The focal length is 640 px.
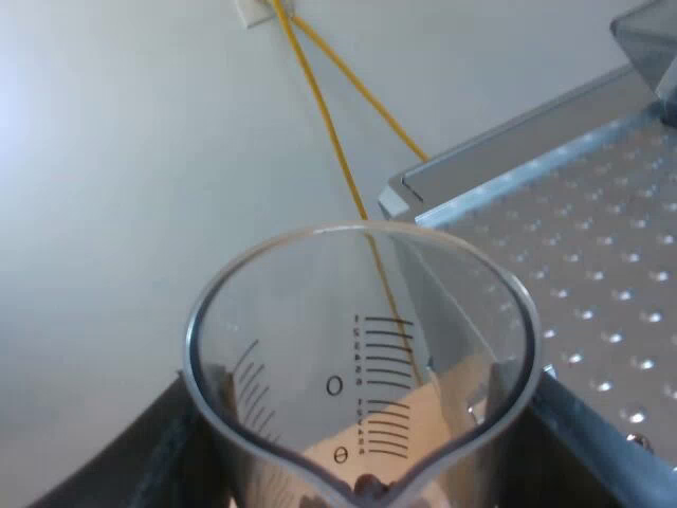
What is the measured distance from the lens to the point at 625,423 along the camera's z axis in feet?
0.73

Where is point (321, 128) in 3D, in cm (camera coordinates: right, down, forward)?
(-4.2, -23.0, 104.2)

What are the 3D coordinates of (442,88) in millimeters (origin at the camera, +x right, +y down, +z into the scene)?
(156, -297, 1052)

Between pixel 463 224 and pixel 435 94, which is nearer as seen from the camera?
pixel 463 224

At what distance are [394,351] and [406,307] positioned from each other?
11mm

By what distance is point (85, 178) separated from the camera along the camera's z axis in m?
1.00

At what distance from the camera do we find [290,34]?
3.147 ft

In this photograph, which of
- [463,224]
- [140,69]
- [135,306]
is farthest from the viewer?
[135,306]

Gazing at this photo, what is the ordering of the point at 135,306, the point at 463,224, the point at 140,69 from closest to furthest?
1. the point at 463,224
2. the point at 140,69
3. the point at 135,306

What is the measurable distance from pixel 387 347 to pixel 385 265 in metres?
0.02

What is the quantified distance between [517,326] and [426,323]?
22mm

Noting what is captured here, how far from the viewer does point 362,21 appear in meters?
0.98

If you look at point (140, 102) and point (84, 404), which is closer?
point (140, 102)

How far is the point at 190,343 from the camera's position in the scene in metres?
0.10

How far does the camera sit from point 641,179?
1.096 feet

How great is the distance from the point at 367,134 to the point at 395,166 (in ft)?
0.24

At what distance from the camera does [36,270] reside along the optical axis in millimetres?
1030

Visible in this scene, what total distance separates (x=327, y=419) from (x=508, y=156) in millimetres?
291

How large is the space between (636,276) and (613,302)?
18 millimetres

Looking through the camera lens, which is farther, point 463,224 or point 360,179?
point 360,179

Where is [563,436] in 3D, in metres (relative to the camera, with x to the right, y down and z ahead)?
(0.030, 0.023, 0.088)

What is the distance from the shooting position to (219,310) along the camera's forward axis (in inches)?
4.22

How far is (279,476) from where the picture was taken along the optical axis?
0.08 metres
